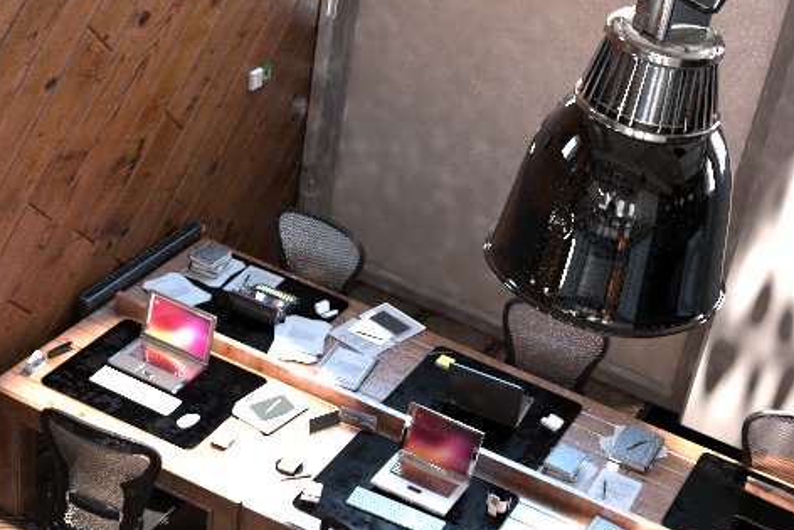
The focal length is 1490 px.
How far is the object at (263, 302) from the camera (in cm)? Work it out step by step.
Edge pixels: (228, 291), (291, 312)
Physical span ≈ 34.7 cm
Span in the image = √((291 − 228)² + (312 − 291)²) = 66 px
Depth = focal length × physical span ÷ span in the image = 1490 × 34.7 ÷ 66 = 783.4 cm
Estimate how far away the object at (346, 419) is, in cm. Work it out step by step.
Edge pixels: (308, 422), (375, 419)
Physical span ≈ 31.9 cm
Span in the image = √((375 − 308)² + (422 − 419)²) = 67 px
Depth = focal length × physical span ÷ span in the image = 1490 × 31.9 ÷ 67 = 709.4 cm
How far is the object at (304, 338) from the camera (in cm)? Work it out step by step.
Edge pixels: (276, 328), (325, 341)
Physical span ≈ 25.9 cm
Span in the image = √((325 − 276)² + (341 − 328)²) = 51 px
Depth = focal length × physical span ÷ span in the image = 1490 × 25.9 ÷ 51 = 756.7 cm
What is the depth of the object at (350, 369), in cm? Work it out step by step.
Edge pixels: (322, 357), (367, 376)
Physical span ≈ 24.5 cm
Span in the image = √((367 − 322)² + (376 − 357)²) = 49 px
Depth = focal length × physical span ÷ span in the image = 1490 × 24.5 ÷ 49 = 745.0 cm
